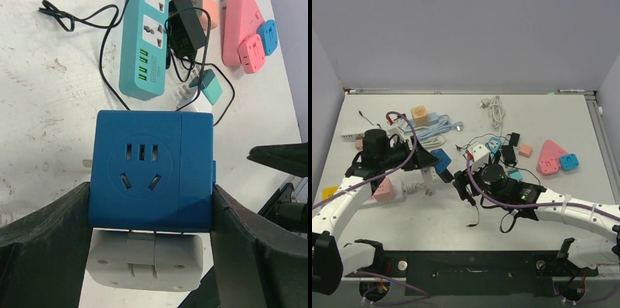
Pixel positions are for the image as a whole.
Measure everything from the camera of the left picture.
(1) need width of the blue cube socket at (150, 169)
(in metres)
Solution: Roughly 0.060 m.
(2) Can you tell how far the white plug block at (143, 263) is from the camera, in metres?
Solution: Roughly 0.133 m.
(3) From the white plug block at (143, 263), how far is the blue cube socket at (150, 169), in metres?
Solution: Roughly 0.045 m.
